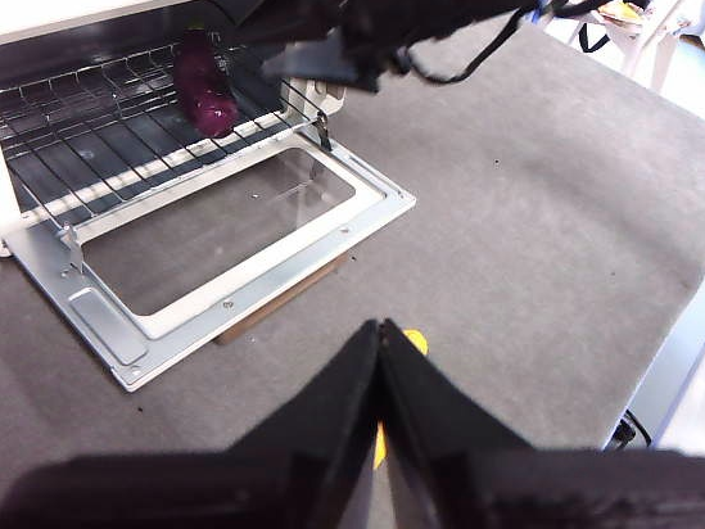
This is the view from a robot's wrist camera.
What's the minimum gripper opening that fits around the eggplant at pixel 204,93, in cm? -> 4.7 centimetres wide.
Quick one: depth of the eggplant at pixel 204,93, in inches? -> It's 20.6 inches away.
